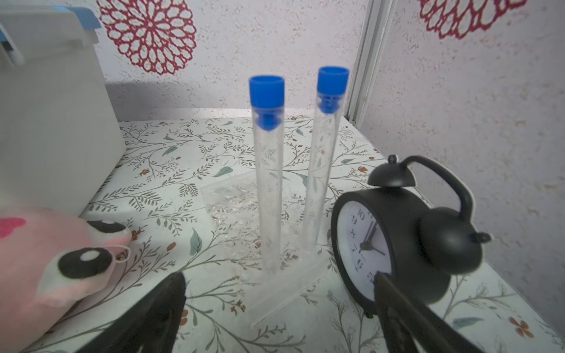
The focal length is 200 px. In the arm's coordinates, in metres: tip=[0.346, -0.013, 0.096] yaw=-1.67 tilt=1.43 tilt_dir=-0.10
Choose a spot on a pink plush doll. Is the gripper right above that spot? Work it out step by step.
Pink plush doll: at (46, 259)
Where the gripper would land: (277, 349)
Gap right in the picture ~ -0.152 m
Gap up in the picture ~ 0.028 m
Picture right, in the arm's axes = (cos(yaw), sin(yaw)) = (cos(-1.67), sin(-1.67)) = (-0.099, -0.995)
Picture up, in the arm's axes = (-sin(yaw), cos(yaw)) = (0.995, -0.099)
Move = gap right * picture right + gap up * picture up = -0.152 * (-0.099, -0.995) + 0.028 * (0.995, -0.099) = (0.043, 0.148) m
Target = tip + move = (0.346, -0.013) + (0.043, 0.148) = (0.389, 0.135) m
Length of the move = sqrt(0.043**2 + 0.148**2) = 0.154 m
Lined up (within 0.02 m)? 0.154 >= 0.02, so no
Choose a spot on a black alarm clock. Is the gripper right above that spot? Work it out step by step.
Black alarm clock: at (397, 244)
Where the gripper would land: (277, 349)
Gap right in the picture ~ 0.074 m
Gap up in the picture ~ 0.026 m
Picture right, in the arm's axes = (cos(yaw), sin(yaw)) = (cos(-1.67), sin(-1.67)) = (-0.099, -0.995)
Picture up, in the arm's axes = (-sin(yaw), cos(yaw)) = (0.995, -0.099)
Move = gap right * picture right + gap up * picture up = 0.074 * (-0.099, -0.995) + 0.026 * (0.995, -0.099) = (0.019, -0.076) m
Target = tip + move = (0.346, -0.013) + (0.019, -0.076) = (0.365, -0.089) m
Length of the move = sqrt(0.019**2 + (-0.076)**2) = 0.078 m
Lined up (within 0.02 m)? 0.078 >= 0.02, so no
